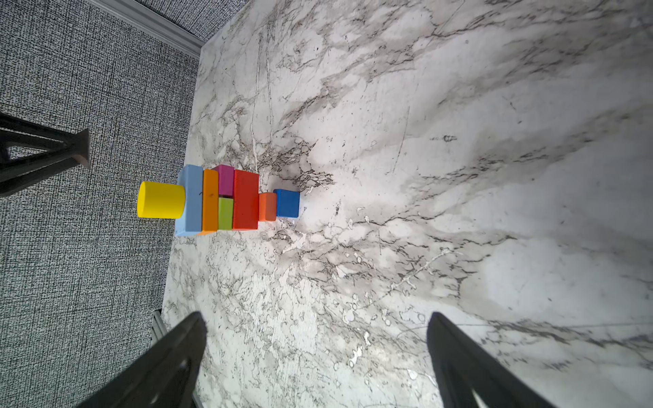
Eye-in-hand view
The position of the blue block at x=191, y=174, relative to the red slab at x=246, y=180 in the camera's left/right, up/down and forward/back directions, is 0.041 m left, 0.003 m up and 0.034 m back.
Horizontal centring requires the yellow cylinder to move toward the right.
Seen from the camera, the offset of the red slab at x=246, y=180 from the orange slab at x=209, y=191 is 0.027 m right, 0.012 m up and 0.028 m forward.
